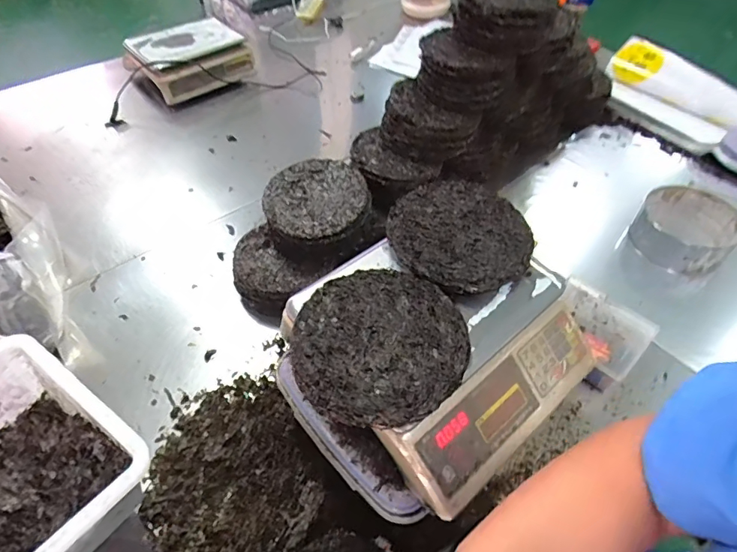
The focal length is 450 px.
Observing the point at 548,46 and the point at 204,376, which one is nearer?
the point at 204,376

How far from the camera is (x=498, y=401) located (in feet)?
1.918

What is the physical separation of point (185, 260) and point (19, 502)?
601 mm

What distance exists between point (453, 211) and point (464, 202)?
0.086 feet

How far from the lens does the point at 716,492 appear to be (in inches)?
9.72

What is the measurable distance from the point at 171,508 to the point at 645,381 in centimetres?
84.8

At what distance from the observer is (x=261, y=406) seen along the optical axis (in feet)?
2.592

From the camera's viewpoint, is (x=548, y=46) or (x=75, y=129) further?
(x=75, y=129)

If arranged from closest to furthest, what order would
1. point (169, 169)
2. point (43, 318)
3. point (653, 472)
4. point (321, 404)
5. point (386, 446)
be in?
point (653, 472), point (321, 404), point (386, 446), point (43, 318), point (169, 169)

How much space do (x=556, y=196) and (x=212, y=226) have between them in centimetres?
97.8

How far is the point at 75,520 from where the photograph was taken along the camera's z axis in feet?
1.433

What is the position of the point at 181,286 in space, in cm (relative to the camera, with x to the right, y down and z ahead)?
(-40.8, 2.4, 99.0)

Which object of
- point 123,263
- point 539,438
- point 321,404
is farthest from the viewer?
point 123,263

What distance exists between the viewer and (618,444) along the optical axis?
31.8 centimetres

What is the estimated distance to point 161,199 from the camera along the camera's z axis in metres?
1.190

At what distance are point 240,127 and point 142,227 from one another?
44.0 centimetres

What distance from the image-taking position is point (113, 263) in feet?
3.397

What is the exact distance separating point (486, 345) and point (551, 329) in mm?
114

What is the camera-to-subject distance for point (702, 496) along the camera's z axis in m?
0.253

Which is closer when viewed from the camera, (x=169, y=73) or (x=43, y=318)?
(x=43, y=318)

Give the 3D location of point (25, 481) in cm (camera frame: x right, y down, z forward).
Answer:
(-40.1, 24.0, 53.0)

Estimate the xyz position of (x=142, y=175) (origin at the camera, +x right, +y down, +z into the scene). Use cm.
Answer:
(-63.5, -28.2, 128.0)

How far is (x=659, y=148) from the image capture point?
1.238m
